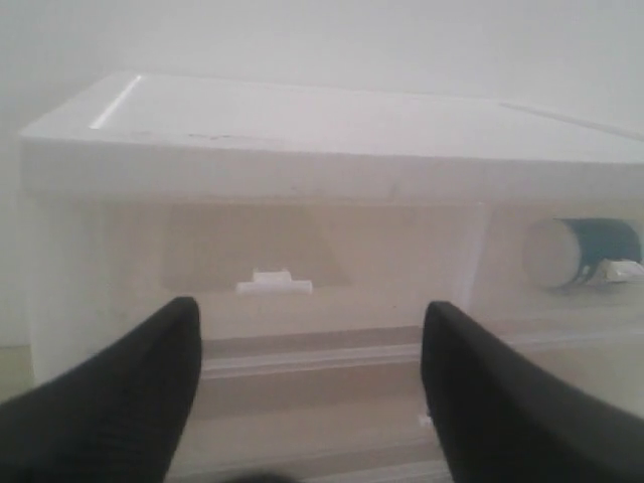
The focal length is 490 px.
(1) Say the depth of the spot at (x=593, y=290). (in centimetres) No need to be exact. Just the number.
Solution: 26
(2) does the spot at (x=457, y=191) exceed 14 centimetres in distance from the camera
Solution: Yes.
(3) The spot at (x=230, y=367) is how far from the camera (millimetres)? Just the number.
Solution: 212
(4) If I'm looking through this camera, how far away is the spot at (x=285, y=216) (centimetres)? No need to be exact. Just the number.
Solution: 20
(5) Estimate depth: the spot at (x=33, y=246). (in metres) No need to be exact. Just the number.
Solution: 0.18
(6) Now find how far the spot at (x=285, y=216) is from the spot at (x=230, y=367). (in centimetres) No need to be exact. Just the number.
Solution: 7
